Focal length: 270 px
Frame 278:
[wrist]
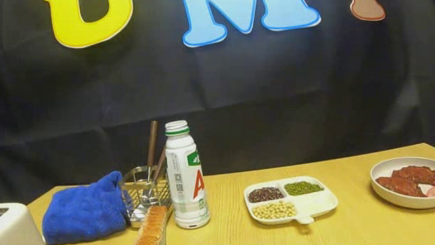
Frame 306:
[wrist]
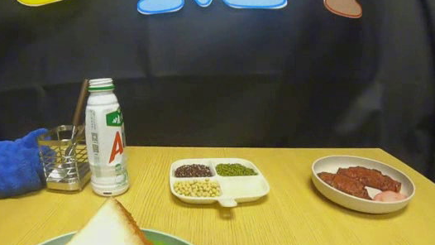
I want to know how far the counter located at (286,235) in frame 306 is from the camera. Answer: about 12.3in
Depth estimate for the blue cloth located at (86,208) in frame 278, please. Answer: about 16.3in
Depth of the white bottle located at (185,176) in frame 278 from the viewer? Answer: about 16.7in
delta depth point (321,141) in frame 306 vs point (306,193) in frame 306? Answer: about 11.2in
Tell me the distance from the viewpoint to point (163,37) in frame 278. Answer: about 26.3in
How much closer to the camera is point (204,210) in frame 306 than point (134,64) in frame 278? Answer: 12.3in
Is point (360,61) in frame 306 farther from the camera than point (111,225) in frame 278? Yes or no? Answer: yes
